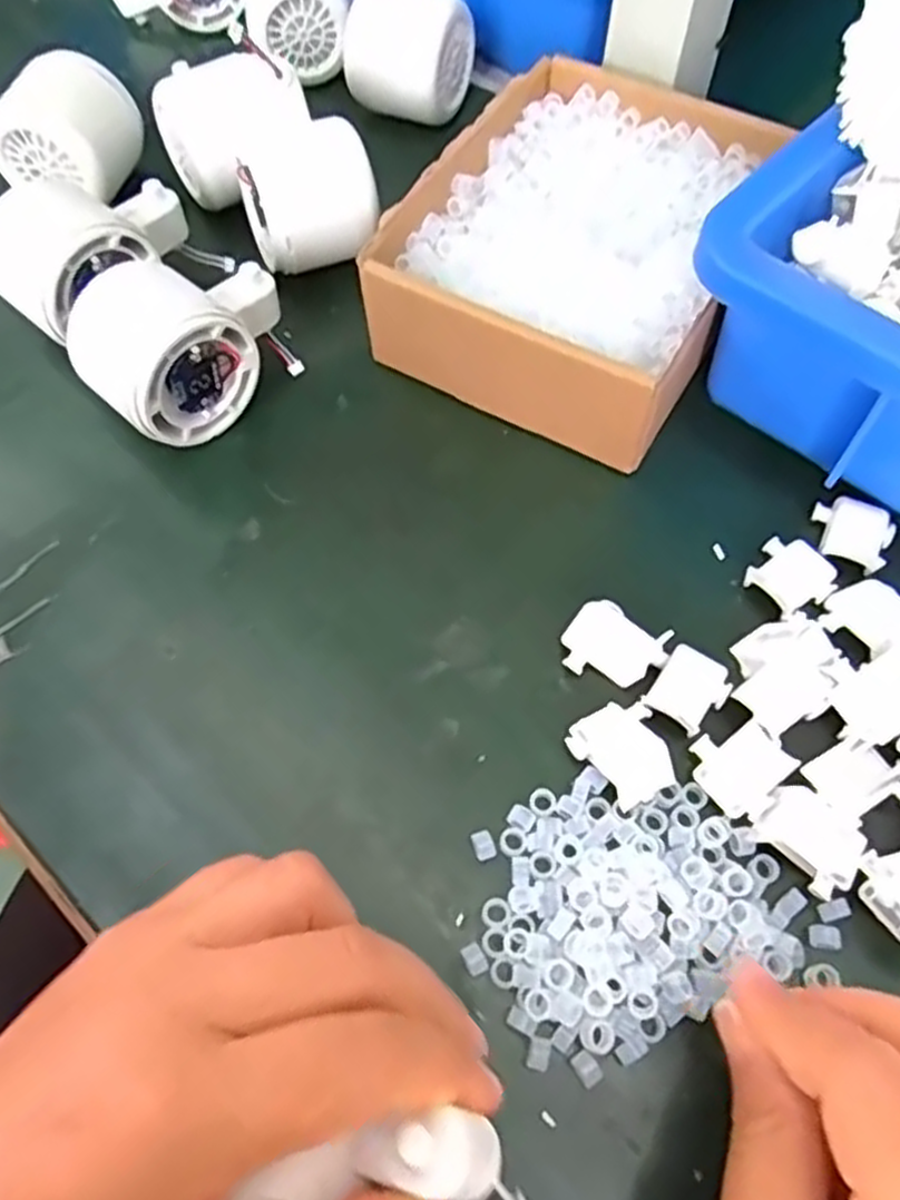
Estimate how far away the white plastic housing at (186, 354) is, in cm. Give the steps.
Endpoints: (66, 323), (277, 323)
Actual span ~ 8.6 cm
Span in pixels = 277 - 66 = 211 px
Focal length ~ 830 px
Distance from the camera = focal length * actual span / span in pixels = 830 * 8.6 / 211 = 33.8 cm
